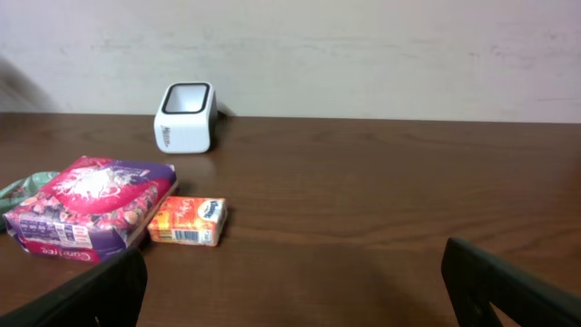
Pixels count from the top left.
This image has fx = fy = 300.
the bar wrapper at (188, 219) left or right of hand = left
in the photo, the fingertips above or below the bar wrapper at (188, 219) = below
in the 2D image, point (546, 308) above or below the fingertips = below
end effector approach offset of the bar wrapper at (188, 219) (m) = 0.181
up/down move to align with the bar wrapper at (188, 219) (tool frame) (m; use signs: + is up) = -0.110
